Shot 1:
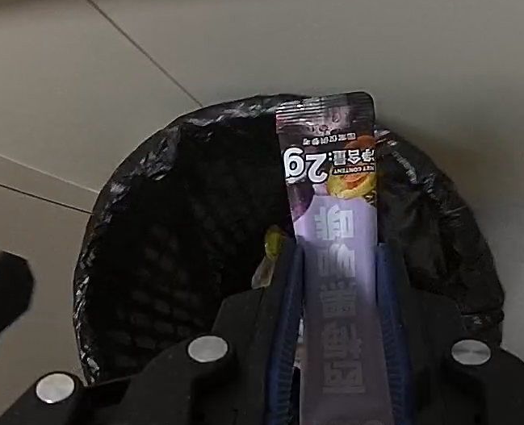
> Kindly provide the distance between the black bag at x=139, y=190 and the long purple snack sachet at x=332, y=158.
roughly 9.7 in
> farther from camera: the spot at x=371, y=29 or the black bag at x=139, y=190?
the black bag at x=139, y=190
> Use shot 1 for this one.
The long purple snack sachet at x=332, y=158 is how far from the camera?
roughly 5.2 in
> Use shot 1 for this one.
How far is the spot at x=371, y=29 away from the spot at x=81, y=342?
roughly 11.4 in
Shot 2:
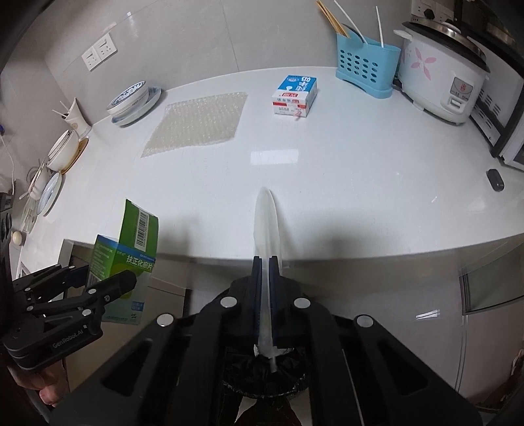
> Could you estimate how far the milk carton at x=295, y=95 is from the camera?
roughly 12.8 in
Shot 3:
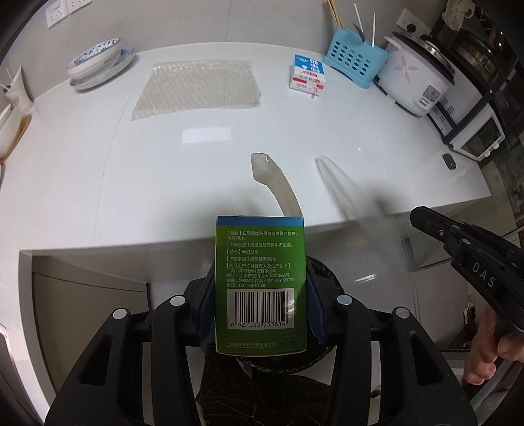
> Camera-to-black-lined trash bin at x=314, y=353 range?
roughly 14.7 in
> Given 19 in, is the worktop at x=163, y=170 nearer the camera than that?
yes
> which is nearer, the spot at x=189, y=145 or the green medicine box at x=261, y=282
the green medicine box at x=261, y=282
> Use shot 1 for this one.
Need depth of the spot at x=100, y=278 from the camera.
roughly 14.1 in
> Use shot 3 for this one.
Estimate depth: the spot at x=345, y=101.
roughly 14.5 in
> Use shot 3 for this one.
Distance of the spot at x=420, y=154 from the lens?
roughly 14.3 in
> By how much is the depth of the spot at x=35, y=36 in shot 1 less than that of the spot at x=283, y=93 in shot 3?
2.1 in
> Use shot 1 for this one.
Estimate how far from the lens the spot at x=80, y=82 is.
roughly 14.0 in
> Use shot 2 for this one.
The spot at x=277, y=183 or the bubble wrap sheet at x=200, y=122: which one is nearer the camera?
the spot at x=277, y=183
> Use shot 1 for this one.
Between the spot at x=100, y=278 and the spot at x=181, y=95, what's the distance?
roughly 5.9 in
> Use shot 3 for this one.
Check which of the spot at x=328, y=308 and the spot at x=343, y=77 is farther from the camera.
the spot at x=343, y=77
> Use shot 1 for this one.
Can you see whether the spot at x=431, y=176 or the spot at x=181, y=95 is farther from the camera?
the spot at x=181, y=95
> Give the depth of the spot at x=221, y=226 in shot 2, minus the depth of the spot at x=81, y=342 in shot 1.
-3.2 in
